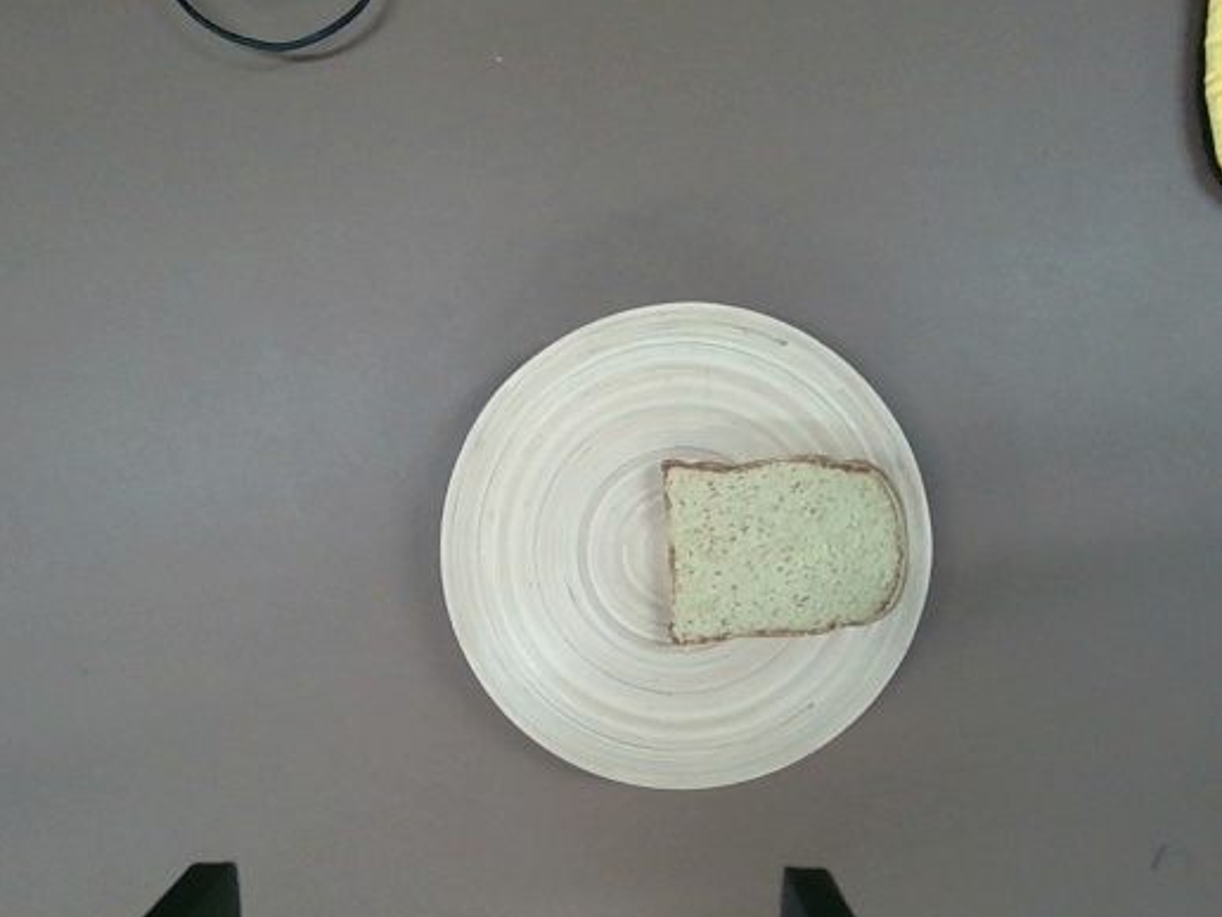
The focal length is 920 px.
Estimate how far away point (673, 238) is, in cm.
57.9
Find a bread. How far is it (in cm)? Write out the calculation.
Position in the image: (785, 546)
Opposite edges: (669, 552), (903, 541)
Apparent size = sqrt((903 - 669)^2 + (552 - 541)^2) = 234 px
Physical size ≈ 14.1 cm
Distance from the camera = focal length * physical size / apparent size = 920 * 14.1 / 234 = 55.4 cm
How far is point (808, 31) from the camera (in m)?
0.555
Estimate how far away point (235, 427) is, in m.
0.603
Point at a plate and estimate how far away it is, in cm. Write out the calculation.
Position in the image: (552, 529)
Opposite edges: (468, 655), (904, 437)
Apparent size = sqrt((904 - 468)^2 + (655 - 437)^2) = 487 px
Physical size ≈ 29.9 cm
Distance from the camera = focal length * physical size / apparent size = 920 * 29.9 / 487 = 56.5 cm
